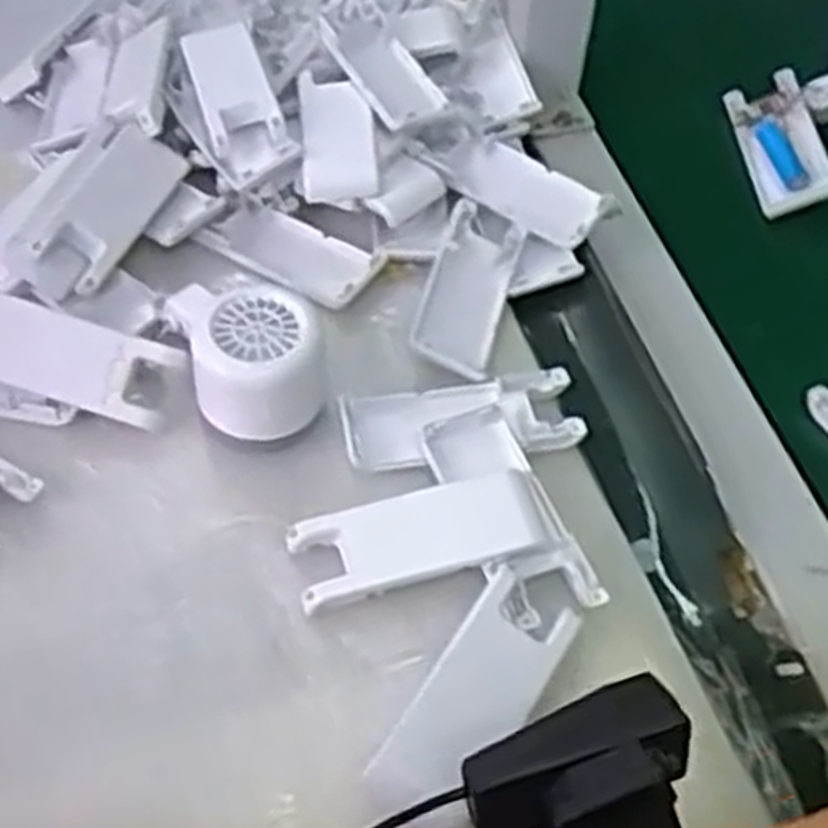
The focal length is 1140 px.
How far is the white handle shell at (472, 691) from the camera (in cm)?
42.3
